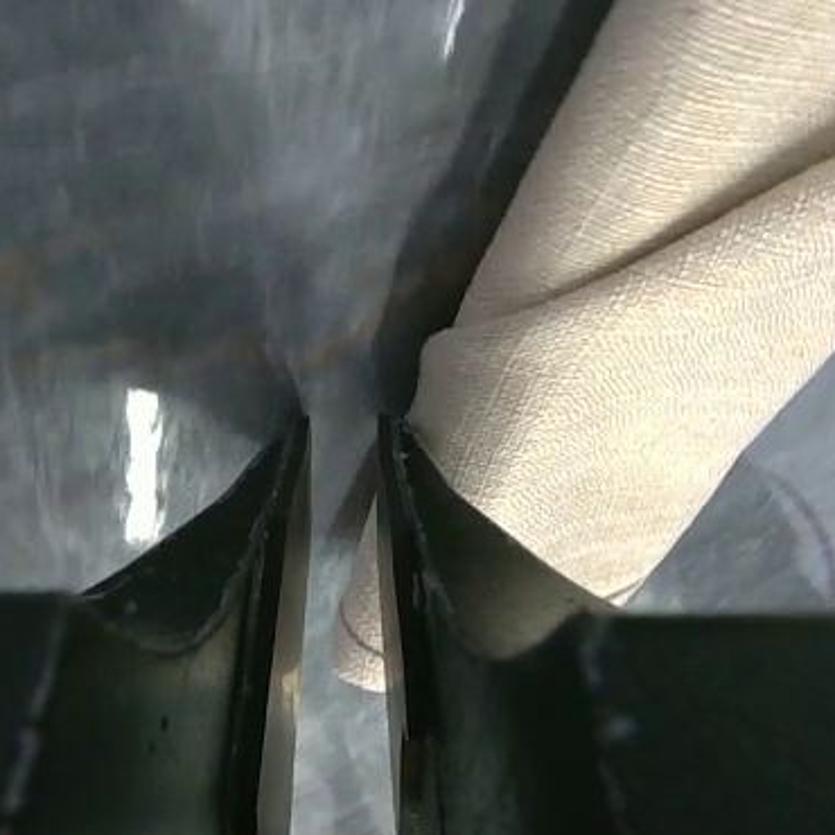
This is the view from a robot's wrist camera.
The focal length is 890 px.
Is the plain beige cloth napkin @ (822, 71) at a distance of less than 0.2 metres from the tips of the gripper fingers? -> yep
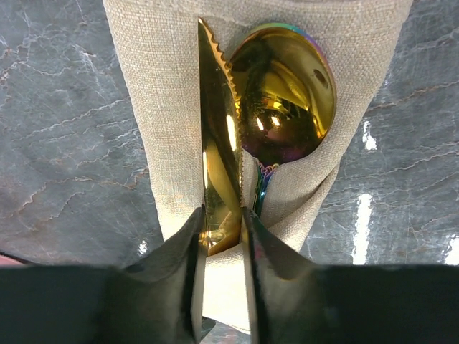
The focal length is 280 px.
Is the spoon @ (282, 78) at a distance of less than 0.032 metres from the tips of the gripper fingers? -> nope
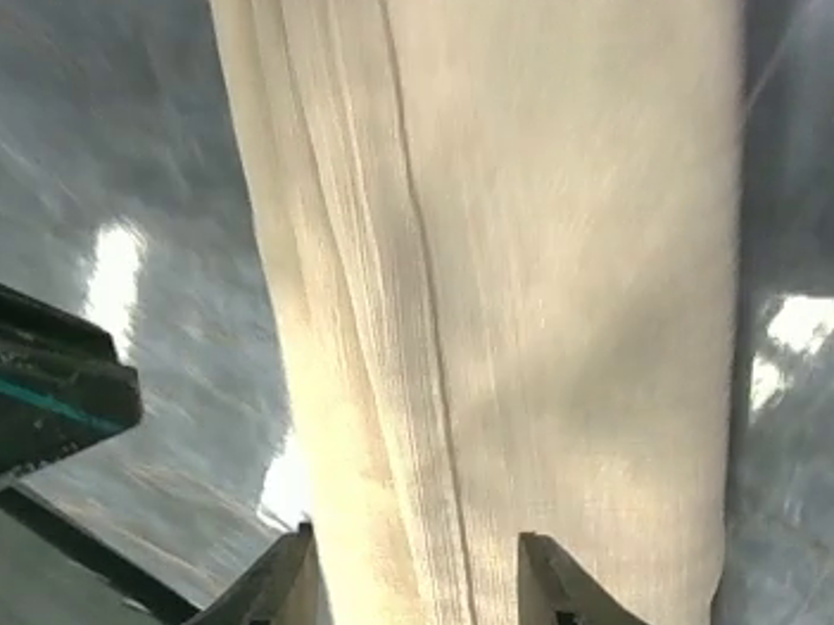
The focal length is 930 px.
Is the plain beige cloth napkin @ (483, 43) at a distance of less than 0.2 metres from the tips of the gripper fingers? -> yep
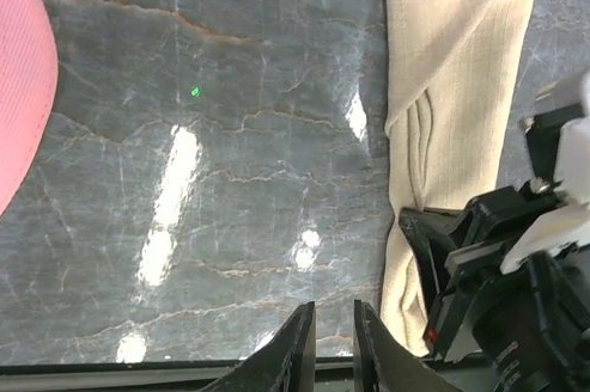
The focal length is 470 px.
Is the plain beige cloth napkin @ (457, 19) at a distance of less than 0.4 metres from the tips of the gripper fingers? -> yep
